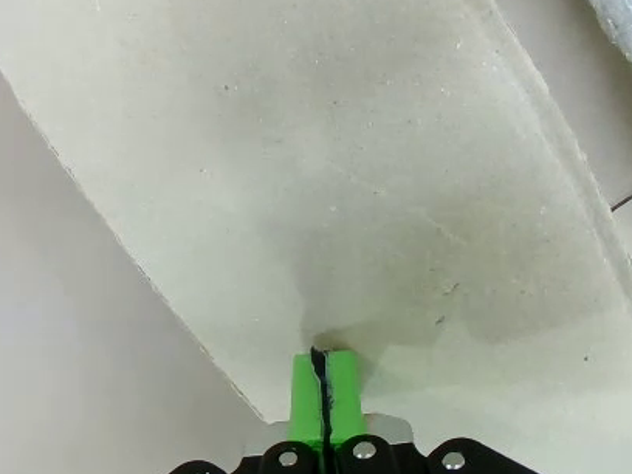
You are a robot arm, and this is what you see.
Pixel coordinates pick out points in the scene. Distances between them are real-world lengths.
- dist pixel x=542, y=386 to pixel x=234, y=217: 90 millimetres
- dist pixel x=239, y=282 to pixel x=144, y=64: 61 millimetres
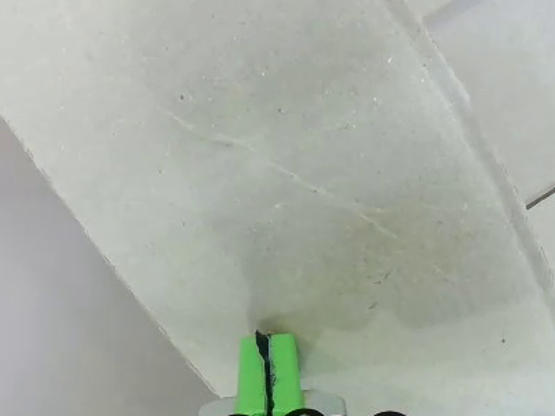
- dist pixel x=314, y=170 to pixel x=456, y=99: 37 millimetres
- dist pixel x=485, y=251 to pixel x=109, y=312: 198 millimetres
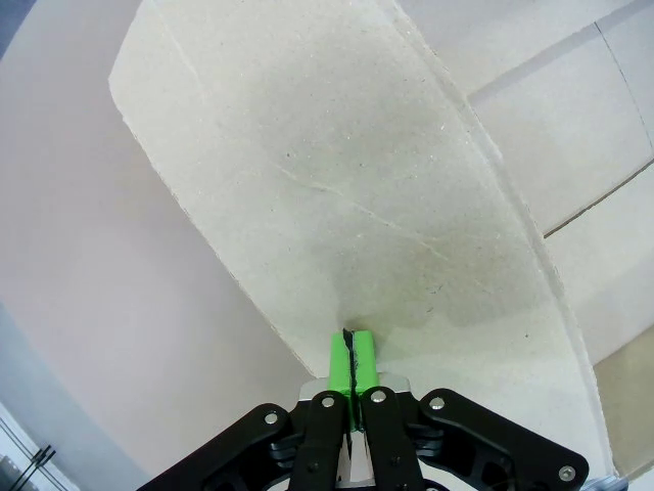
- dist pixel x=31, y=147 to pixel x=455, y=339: 346 millimetres
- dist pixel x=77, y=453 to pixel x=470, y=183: 623 millimetres
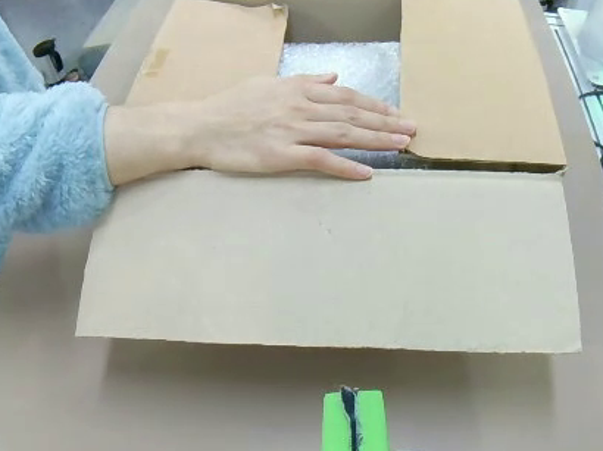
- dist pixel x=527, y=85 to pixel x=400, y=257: 202 millimetres
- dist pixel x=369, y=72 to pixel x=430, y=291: 250 millimetres
